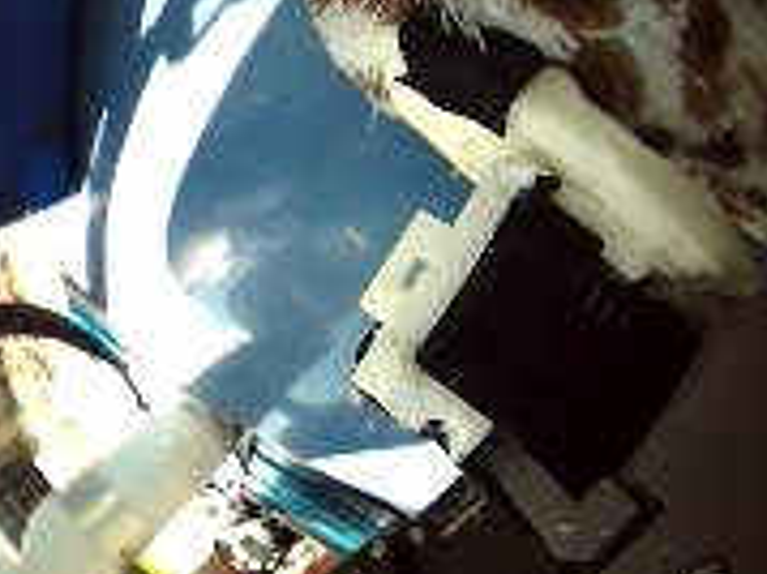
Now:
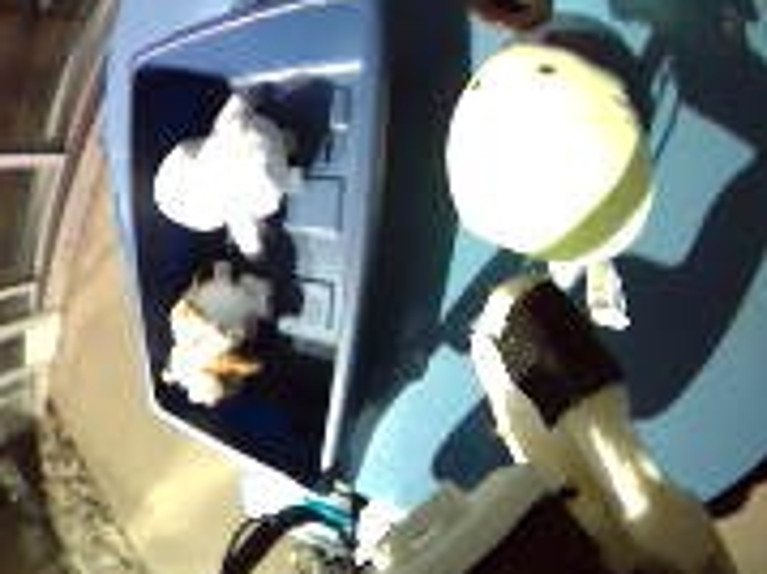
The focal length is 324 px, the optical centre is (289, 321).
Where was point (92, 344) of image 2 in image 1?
hidden
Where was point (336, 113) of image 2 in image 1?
out of view
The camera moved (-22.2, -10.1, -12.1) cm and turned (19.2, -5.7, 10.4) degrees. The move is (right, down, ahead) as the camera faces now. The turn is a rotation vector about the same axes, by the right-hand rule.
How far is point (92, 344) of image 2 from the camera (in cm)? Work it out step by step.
In image 1: hidden, so can't triangulate
Estimated depth ≈ 225.4 cm
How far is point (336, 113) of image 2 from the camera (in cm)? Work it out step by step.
In image 1: out of view, so can't triangulate
Estimated depth ≈ 25.4 cm
